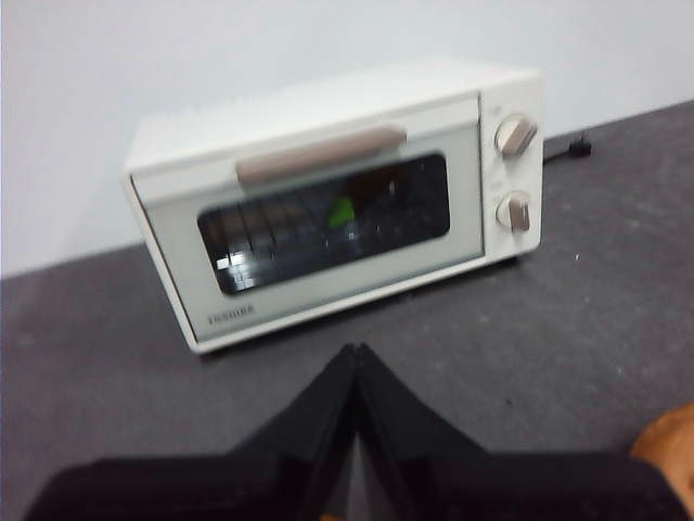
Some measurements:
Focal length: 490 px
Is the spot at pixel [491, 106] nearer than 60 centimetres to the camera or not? yep
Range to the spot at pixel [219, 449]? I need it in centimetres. Roughly 38.0 centimetres.
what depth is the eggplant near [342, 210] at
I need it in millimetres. About 457 millimetres from the camera.
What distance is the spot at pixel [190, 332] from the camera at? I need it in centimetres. It's roughly 43.3 centimetres from the lens.
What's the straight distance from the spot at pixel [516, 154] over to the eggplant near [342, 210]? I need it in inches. That's roughly 6.4 inches.
